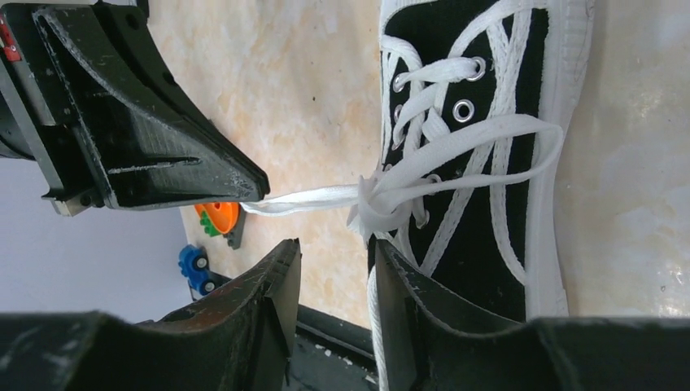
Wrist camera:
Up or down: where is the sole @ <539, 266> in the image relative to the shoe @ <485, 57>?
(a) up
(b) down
b
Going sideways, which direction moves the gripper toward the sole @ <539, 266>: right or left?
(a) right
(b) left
a
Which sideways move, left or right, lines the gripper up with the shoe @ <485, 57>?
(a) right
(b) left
a
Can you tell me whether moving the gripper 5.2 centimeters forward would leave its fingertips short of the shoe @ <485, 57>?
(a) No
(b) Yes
a
